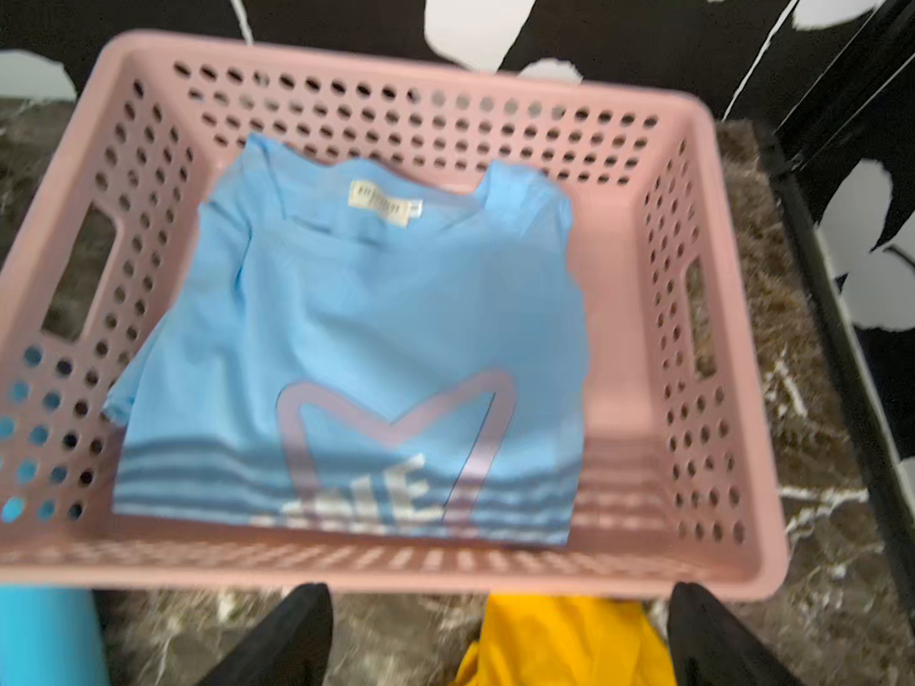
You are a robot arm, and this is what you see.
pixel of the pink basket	(352, 575)
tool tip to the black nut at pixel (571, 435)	No black nut visible.
